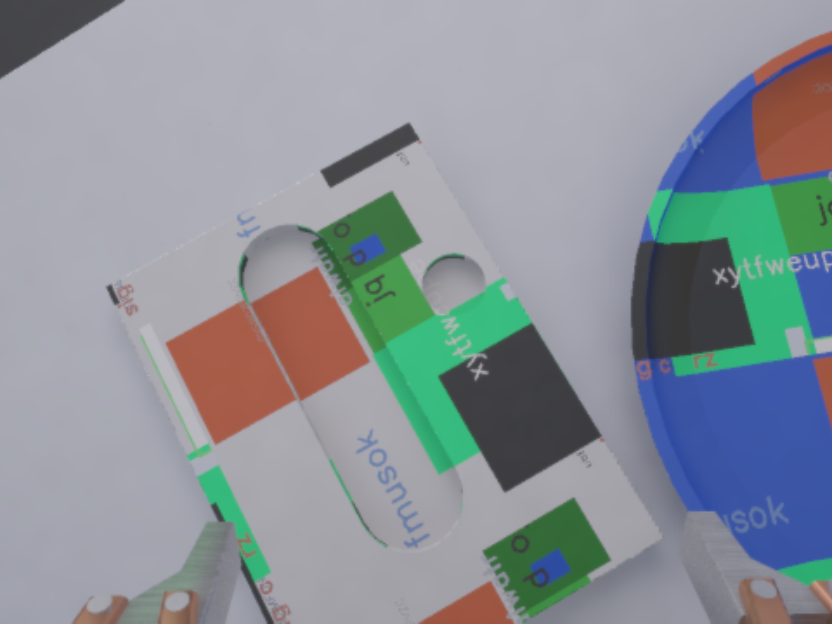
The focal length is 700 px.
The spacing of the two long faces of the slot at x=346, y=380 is 0.033 m.
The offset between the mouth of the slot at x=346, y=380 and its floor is 0.007 m.
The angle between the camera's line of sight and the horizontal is 78 deg.
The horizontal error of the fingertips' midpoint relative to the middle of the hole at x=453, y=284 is 0.072 m.
